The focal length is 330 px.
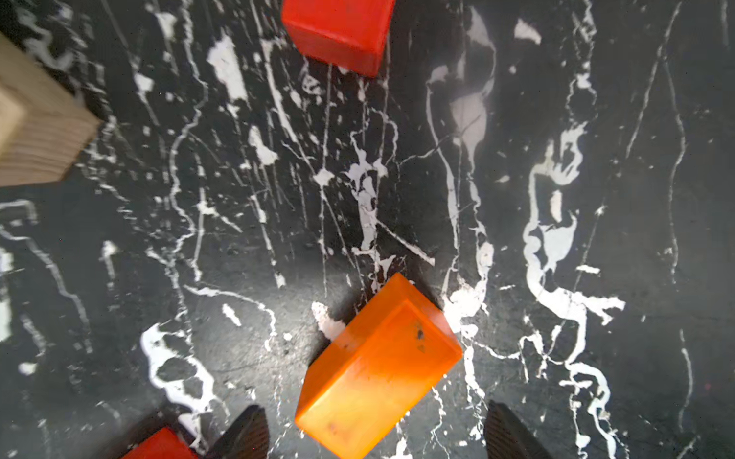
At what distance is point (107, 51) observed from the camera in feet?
0.401

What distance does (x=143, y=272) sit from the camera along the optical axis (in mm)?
138

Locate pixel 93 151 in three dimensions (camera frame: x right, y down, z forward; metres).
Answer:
(-0.103, -0.027, 0.129)

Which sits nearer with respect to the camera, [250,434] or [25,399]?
[250,434]

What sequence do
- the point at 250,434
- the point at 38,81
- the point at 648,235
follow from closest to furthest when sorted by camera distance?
the point at 250,434 → the point at 38,81 → the point at 648,235

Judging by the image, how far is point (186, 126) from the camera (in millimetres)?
127

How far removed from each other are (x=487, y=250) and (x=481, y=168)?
0.032 m

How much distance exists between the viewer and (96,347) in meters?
0.145

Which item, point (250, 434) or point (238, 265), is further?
point (238, 265)

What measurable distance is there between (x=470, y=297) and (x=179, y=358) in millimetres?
128

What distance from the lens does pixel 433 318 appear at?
0.382 ft

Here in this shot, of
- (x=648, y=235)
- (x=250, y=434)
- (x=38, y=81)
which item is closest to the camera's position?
(x=250, y=434)

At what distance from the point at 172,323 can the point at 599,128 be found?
19.1cm

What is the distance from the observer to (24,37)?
4.78 inches

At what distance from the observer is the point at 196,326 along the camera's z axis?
0.143 meters

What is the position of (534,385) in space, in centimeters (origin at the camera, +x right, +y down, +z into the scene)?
(7.8, 6.8, 14.9)

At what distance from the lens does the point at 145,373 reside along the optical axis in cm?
14.7

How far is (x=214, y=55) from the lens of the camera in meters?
0.122

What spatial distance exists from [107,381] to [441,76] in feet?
0.604

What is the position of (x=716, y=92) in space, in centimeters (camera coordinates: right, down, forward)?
(13.8, -5.1, 12.4)

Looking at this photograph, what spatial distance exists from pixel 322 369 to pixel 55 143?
0.389 ft

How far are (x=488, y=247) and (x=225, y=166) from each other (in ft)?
0.361

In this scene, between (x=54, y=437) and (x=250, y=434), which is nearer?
(x=250, y=434)
